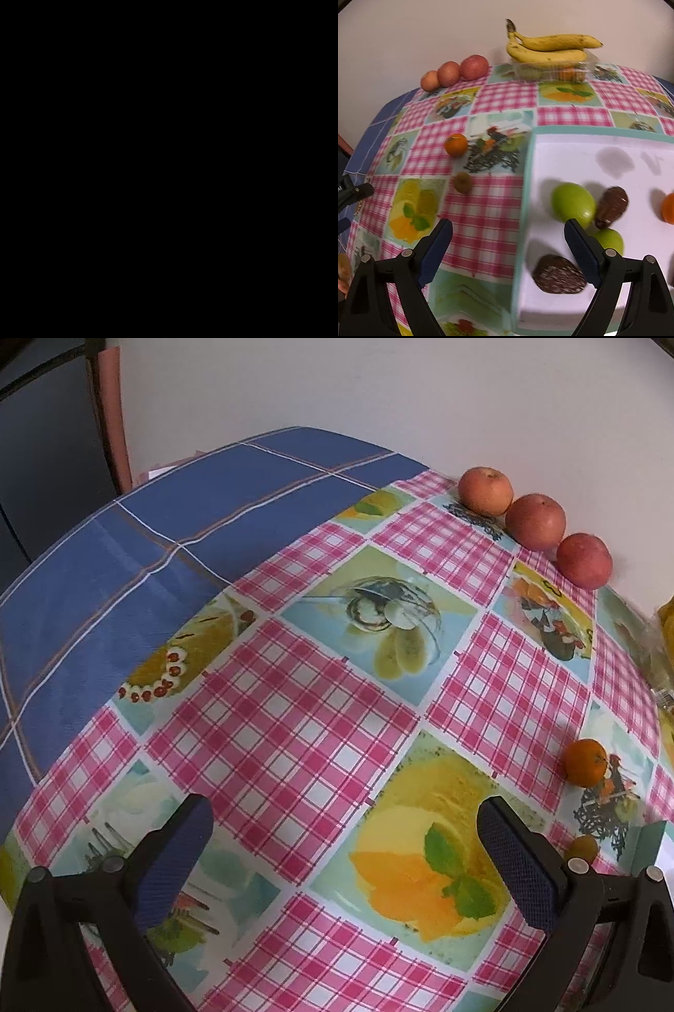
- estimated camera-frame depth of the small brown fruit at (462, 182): 191 mm
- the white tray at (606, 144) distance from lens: 188 mm
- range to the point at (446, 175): 227 mm
